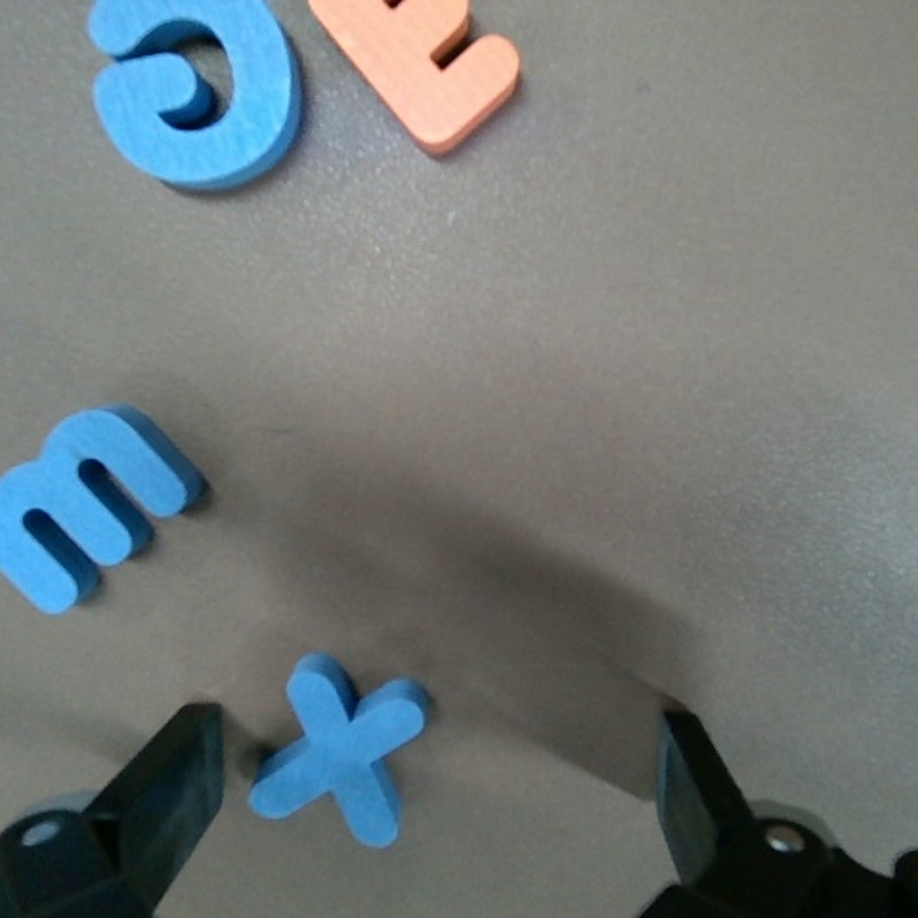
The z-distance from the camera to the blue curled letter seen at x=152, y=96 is 4.5 in.
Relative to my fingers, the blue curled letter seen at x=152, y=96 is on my left.
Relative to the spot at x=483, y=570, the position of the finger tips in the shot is lower.
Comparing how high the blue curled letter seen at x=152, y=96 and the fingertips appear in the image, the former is higher.
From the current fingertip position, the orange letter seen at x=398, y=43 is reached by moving 0.1 in left, 5.2 in up and 1.5 in back.
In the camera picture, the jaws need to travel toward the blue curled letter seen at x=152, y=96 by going up.
